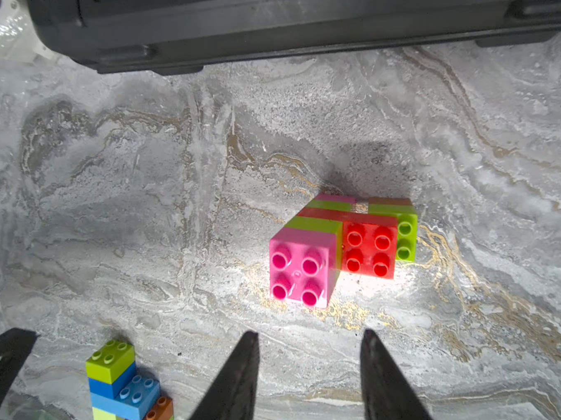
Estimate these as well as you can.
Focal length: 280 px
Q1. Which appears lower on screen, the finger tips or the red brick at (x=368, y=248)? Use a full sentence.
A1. The finger tips are lower in the frame.

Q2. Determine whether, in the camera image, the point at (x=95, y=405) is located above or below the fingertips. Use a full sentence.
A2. The point at (x=95, y=405) appears below the fingertips in the camera image.

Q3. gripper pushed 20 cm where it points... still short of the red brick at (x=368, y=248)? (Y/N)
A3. N

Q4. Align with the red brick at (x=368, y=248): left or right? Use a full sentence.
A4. The red brick at (x=368, y=248) lies to the gripper's right.

